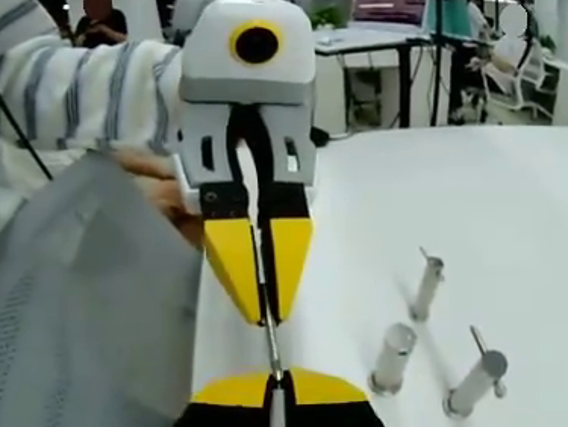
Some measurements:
the point at (324, 315) depth (from camera) - 0.263 meters
spatial distance the point at (391, 368) to the point at (324, 315) - 0.093 meters
distance between the point at (264, 102) and the point at (502, 395) - 0.221 meters
closest between the point at (414, 229) and the point at (502, 395) - the point at (502, 395)
the point at (435, 115) camera range - 1.901 meters
the point at (391, 368) depth value - 0.177 meters
depth reading for the point at (489, 324) - 0.226 meters
the point at (264, 102) range from camera - 0.183 meters
